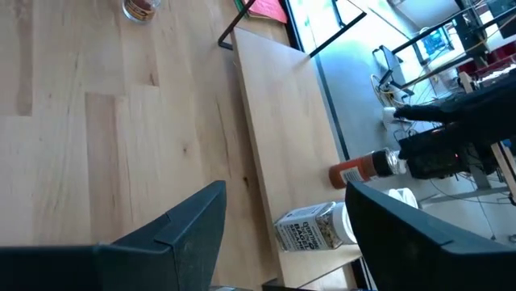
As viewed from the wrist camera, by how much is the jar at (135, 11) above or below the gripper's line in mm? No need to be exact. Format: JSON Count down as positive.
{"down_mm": -103}

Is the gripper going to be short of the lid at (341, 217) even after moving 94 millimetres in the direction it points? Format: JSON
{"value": true}

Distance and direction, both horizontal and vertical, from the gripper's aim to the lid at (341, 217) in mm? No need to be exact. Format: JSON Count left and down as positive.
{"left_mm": -71, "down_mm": 107}

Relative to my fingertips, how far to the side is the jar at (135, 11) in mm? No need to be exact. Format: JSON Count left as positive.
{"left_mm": 184}

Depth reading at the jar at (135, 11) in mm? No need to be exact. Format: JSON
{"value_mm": 351}

